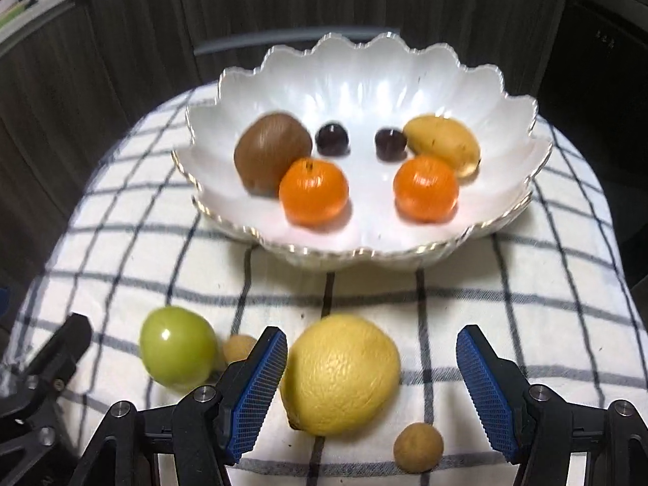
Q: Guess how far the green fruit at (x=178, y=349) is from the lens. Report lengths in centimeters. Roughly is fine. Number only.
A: 13
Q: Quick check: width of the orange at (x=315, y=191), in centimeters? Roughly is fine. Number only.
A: 5
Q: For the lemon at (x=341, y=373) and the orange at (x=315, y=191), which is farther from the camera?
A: orange
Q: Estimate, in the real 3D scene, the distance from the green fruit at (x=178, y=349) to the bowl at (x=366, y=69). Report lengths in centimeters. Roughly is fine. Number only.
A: 31
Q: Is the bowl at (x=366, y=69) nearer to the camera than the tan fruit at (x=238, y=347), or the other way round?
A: tan fruit
